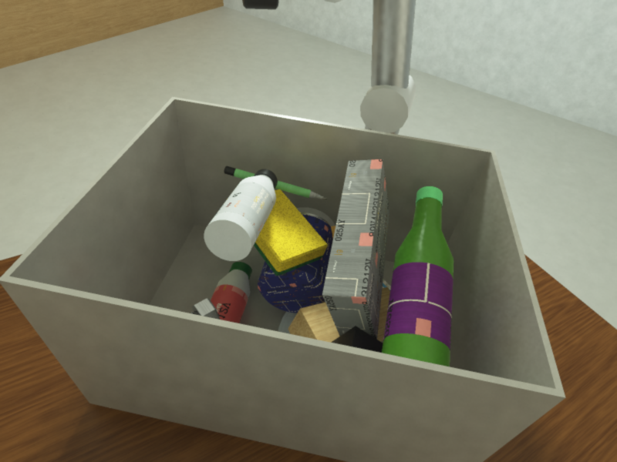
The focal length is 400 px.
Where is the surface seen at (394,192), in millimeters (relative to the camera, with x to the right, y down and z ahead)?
(115, -51, 535)

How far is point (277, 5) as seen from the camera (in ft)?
2.000

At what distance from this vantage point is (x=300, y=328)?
1.456 ft

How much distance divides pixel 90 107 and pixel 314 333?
2384 mm

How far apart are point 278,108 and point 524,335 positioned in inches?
91.63

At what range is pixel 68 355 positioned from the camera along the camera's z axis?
0.360 m

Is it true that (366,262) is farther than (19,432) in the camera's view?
No

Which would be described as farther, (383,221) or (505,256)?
(383,221)

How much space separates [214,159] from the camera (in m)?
0.550

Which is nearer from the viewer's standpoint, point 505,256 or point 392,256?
point 505,256

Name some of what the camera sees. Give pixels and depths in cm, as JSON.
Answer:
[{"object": "box", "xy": [359, 249], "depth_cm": 38.1}, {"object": "sponge", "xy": [288, 238], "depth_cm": 45.6}, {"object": "bottle", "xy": [422, 288], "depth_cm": 37.2}]

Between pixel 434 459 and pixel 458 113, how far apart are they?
2.590 metres

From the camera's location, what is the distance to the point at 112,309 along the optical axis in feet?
0.944

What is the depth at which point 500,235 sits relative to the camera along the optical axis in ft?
1.306

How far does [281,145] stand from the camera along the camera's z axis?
51.5 centimetres

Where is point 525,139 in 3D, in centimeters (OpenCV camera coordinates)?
(132.7, -55.9, 243.6)

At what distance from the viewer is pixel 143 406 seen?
417mm

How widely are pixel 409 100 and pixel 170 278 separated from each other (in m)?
0.435
